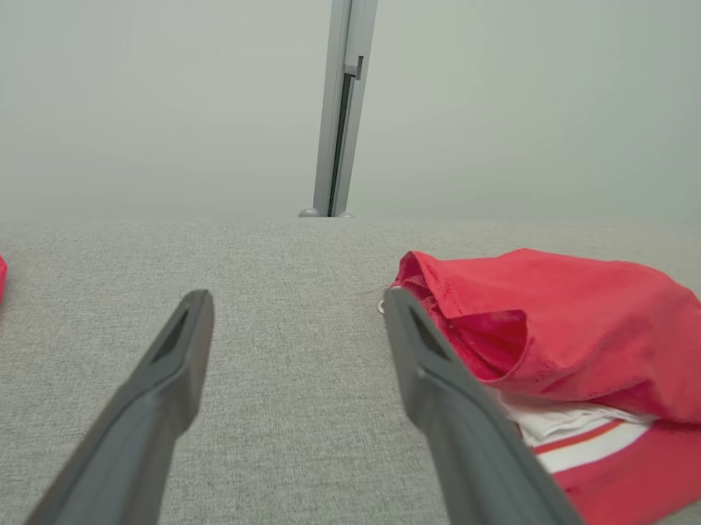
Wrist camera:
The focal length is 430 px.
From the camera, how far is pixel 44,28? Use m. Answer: Depth: 0.556 meters.
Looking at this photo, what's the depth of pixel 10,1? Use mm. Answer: Its depth is about 530 millimeters.
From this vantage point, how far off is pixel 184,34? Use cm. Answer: Looks like 60.6 centimeters.
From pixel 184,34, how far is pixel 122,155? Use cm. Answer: Approximately 21.4 centimeters.
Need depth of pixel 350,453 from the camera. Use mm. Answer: 206 millimeters, roughly.
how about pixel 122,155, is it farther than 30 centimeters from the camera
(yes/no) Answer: Yes.
